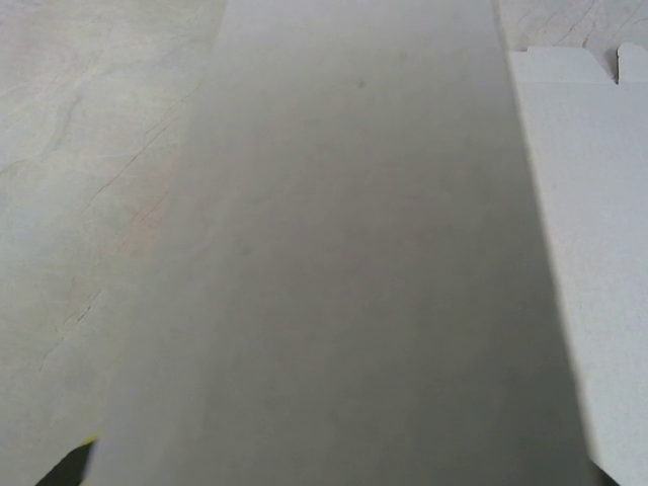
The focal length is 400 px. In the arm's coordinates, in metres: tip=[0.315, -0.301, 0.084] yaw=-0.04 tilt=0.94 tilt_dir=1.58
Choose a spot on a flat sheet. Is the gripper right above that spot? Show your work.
Flat sheet: at (597, 253)
Spot straight below the gripper: (331, 416)
Offset right in the image ≈ 0.118 m
Offset up in the image ≈ 0.064 m
Image right, in the arm's axes = (cos(yaw), sin(yaw)) = (cos(-0.04), sin(-0.04)) = (0.999, -0.040)
Image up, in the arm's axes = (-sin(yaw), cos(yaw)) = (0.040, 0.999)
Move = offset right * image right + offset up * image up = 0.118 * (0.999, -0.040) + 0.064 * (0.040, 0.999) = (0.120, 0.059) m
Goal = tip + move = (0.315, -0.301) + (0.120, 0.059) = (0.435, -0.242) m
Length of the move = sqrt(0.120^2 + 0.059^2) = 0.134 m
Lined up (within 0.02 m)? 0.134 >= 0.02, so no
